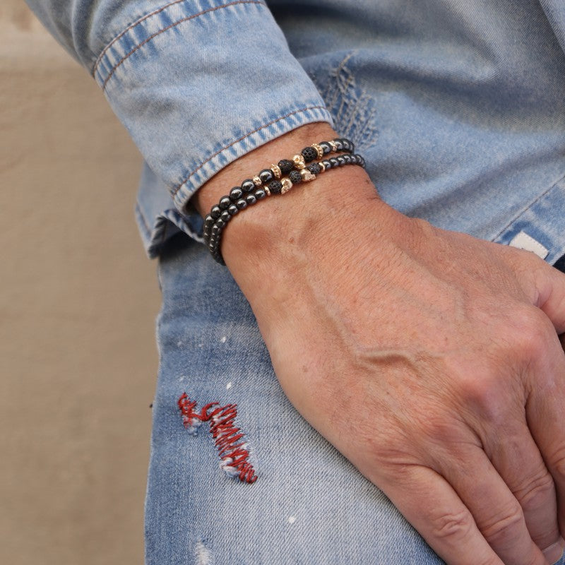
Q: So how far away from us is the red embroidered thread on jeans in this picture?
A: 36.1 centimetres
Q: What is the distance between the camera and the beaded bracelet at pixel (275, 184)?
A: 34.0 centimetres
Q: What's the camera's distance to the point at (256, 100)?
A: 34.8 centimetres
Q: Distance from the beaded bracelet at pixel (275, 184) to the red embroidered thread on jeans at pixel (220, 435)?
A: 10.3 centimetres
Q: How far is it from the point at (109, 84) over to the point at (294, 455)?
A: 16.6 centimetres
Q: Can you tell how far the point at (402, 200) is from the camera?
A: 37.7 centimetres
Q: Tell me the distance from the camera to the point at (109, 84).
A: 36.4 centimetres
